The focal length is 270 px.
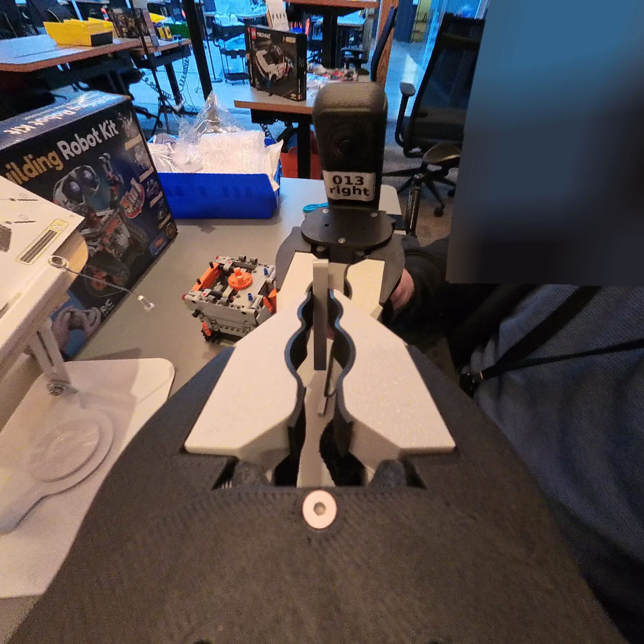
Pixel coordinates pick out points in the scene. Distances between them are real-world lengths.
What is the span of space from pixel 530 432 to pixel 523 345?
0.082m

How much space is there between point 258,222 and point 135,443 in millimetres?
609

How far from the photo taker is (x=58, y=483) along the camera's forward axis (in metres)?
0.269

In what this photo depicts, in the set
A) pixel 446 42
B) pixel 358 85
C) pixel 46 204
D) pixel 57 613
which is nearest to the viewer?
pixel 57 613

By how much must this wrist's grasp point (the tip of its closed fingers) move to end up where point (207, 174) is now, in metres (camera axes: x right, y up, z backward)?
(-0.223, 0.271, -0.373)

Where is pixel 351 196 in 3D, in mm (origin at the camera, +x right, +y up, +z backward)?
(23, 101, -216)

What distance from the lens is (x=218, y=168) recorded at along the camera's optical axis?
0.554 m

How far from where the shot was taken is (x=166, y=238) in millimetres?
528

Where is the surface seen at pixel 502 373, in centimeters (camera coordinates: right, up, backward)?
(19.5, -5.5, -29.2)

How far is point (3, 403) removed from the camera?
1.067 feet

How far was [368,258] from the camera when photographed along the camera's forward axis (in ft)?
0.651

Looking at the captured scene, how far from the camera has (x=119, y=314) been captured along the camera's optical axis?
421 mm

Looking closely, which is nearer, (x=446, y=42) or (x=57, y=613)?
(x=57, y=613)

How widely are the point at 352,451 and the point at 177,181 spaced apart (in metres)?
0.627

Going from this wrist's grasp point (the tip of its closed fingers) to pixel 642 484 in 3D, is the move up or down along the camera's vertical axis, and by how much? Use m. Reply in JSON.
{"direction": "down", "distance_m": 0.121}

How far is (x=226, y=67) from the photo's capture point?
4.472 metres

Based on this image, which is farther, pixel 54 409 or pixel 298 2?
pixel 298 2

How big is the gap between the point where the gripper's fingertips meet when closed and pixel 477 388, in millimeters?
270

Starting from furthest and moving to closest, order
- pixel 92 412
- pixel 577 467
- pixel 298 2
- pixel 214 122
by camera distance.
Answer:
1. pixel 298 2
2. pixel 214 122
3. pixel 92 412
4. pixel 577 467

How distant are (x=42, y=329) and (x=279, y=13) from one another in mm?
2368

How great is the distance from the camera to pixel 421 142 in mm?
1798

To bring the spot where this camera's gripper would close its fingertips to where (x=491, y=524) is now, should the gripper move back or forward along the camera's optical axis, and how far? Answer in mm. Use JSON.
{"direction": "back", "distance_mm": 101}

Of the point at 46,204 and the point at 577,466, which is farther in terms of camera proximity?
the point at 46,204

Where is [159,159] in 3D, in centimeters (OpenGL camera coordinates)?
(-34.5, 34.5, -57.4)

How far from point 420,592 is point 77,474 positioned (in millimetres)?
370

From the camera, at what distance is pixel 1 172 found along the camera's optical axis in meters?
0.264

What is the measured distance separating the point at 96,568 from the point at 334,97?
0.210 meters
